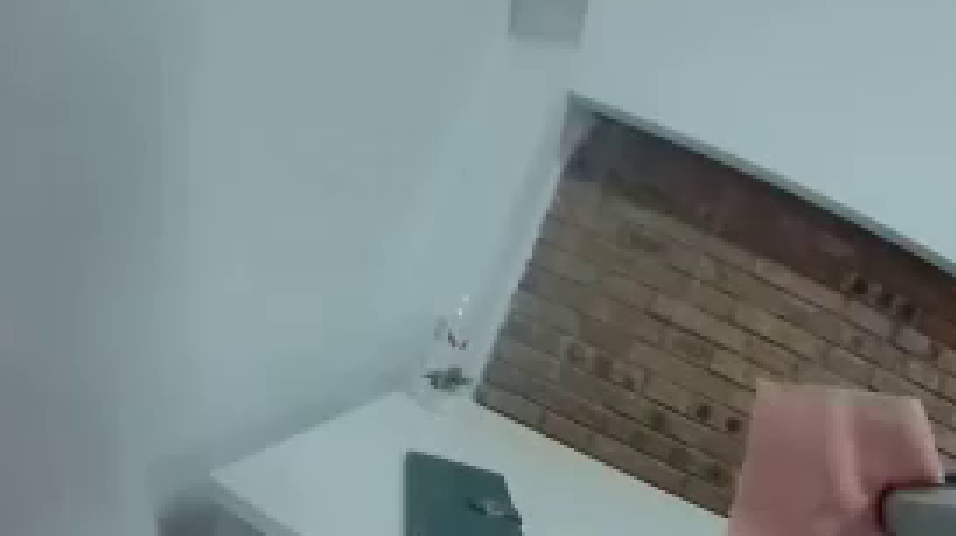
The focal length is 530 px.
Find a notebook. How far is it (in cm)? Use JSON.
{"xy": [467, 516], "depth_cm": 59.1}
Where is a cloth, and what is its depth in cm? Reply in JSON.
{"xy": [828, 502], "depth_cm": 21.1}
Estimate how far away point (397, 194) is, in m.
0.83
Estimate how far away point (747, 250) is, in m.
1.14
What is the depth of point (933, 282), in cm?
108.7
